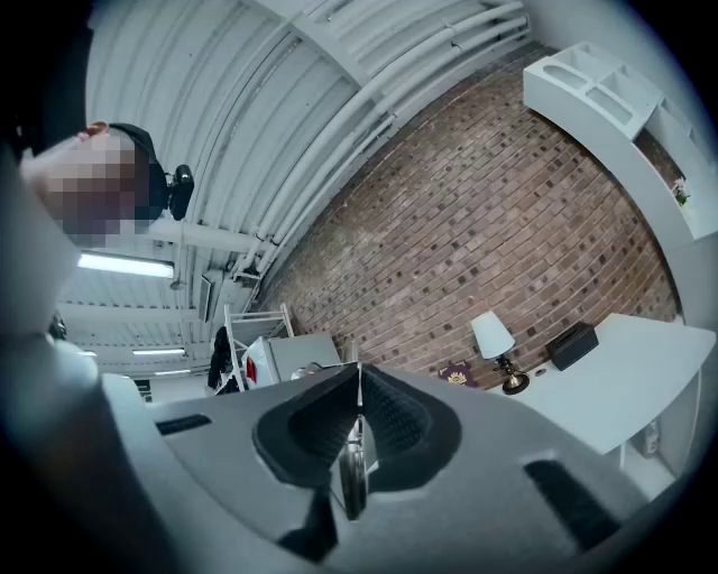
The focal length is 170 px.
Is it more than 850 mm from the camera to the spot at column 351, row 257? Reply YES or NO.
YES

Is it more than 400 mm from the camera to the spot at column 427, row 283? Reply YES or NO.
YES

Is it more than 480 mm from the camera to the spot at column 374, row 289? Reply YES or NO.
YES

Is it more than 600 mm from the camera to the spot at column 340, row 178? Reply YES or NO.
YES

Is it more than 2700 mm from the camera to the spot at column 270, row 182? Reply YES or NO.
NO

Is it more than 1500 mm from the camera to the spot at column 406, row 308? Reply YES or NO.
NO

